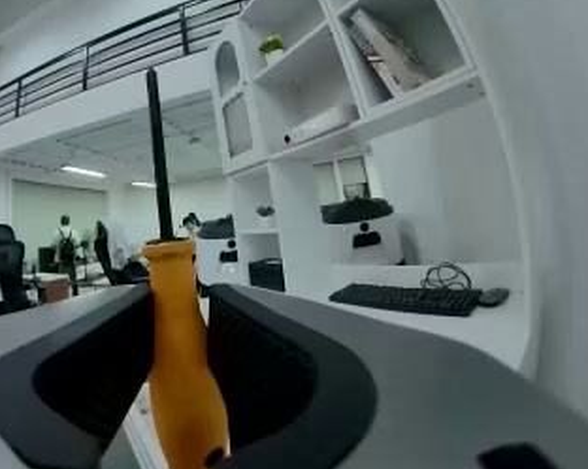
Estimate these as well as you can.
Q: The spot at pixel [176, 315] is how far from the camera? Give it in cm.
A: About 10 cm.
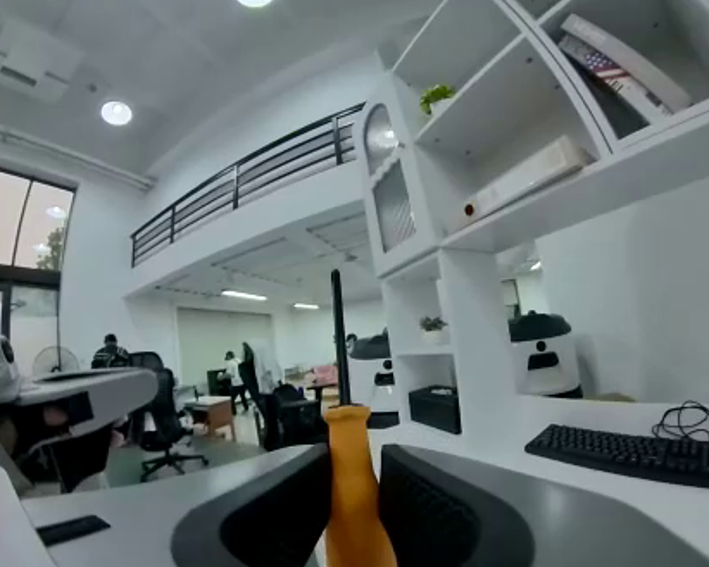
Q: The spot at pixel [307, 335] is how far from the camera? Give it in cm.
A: About 632 cm.
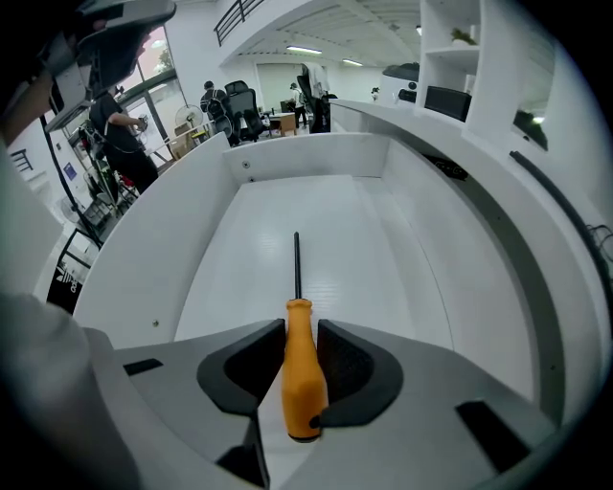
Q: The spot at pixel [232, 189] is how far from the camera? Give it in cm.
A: About 22 cm.
